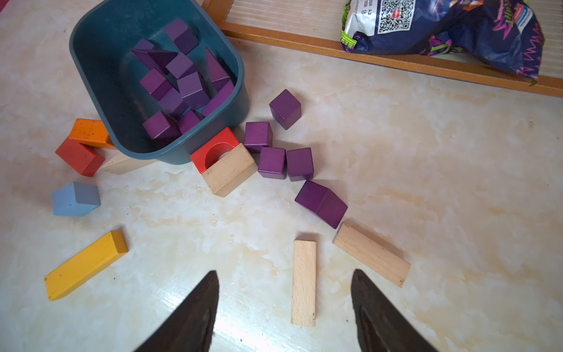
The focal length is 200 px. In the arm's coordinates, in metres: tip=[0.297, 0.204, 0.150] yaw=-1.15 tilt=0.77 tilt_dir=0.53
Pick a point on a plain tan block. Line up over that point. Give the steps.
Plain tan block: pixel (303, 283)
Spot straight below the gripper: (295, 256)
Gap right in the image ≈ 0.008 m
Gap up in the image ≈ -0.024 m
Image right, in the arm's axes = (cos(yaw), sin(yaw)) = (cos(-1.15), sin(-1.15)) = (0.408, -0.913)
Image up, in the arm's axes = (-sin(yaw), cos(yaw)) = (0.913, 0.408)
Move = gap right × image right + gap up × image up = 0.008 × (0.408, -0.913) + (-0.024) × (0.913, 0.408) = (-0.019, -0.017) m
Goal = tip + move = (0.297, 0.204) + (-0.019, -0.017) = (0.278, 0.187) m
Length of the move = √((-0.019)² + (-0.017)²) = 0.025 m
Lined up before moving (within 0.02 m)? 0.025 ≥ 0.02, so no
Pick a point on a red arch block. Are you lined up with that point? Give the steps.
Red arch block: pixel (214, 146)
Spot straight below the gripper: (295, 256)
Gap right in the image ≈ -0.097 m
Gap up in the image ≈ 0.117 m
Image right, in the arm's axes = (cos(yaw), sin(yaw)) = (cos(-1.15), sin(-1.15)) = (0.408, -0.913)
Image up, in the arm's axes = (-sin(yaw), cos(yaw)) = (0.913, 0.408)
Move = gap right × image right + gap up × image up = -0.097 × (0.408, -0.913) + 0.117 × (0.913, 0.408) = (0.067, 0.136) m
Goal = tip + move = (0.297, 0.204) + (0.067, 0.136) = (0.364, 0.340) m
Length of the move = √(0.067² + 0.136²) = 0.152 m
Lined up (within 0.02 m)? 0.152 ≥ 0.02, so no
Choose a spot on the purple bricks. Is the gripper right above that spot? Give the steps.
Purple bricks: pixel (321, 202)
Spot straight below the gripper: (295, 256)
Gap right in the image ≈ 0.028 m
Gap up in the image ≈ 0.052 m
Image right, in the arm's axes = (cos(yaw), sin(yaw)) = (cos(-1.15), sin(-1.15)) = (0.408, -0.913)
Image up, in the arm's axes = (-sin(yaw), cos(yaw)) = (0.913, 0.408)
Move = gap right × image right + gap up × image up = 0.028 × (0.408, -0.913) + 0.052 × (0.913, 0.408) = (0.059, -0.004) m
Goal = tip + move = (0.297, 0.204) + (0.059, -0.004) = (0.356, 0.200) m
Length of the move = √(0.059² + (-0.004)²) = 0.059 m
Lined up (within 0.02 m)? 0.059 ≥ 0.02, so no
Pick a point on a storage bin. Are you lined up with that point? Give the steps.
Storage bin: pixel (100, 69)
Spot straight below the gripper: (295, 256)
Gap right in the image ≈ -0.265 m
Gap up in the image ≈ 0.221 m
Image right, in the arm's axes = (cos(yaw), sin(yaw)) = (cos(-1.15), sin(-1.15)) = (0.408, -0.913)
Image up, in the arm's axes = (-sin(yaw), cos(yaw)) = (0.913, 0.408)
Move = gap right × image right + gap up × image up = -0.265 × (0.408, -0.913) + 0.221 × (0.913, 0.408) = (0.094, 0.332) m
Goal = tip + move = (0.297, 0.204) + (0.094, 0.332) = (0.391, 0.536) m
Length of the move = √(0.094² + 0.332²) = 0.345 m
Lined up (within 0.02 m)? 0.345 ≥ 0.02, so no
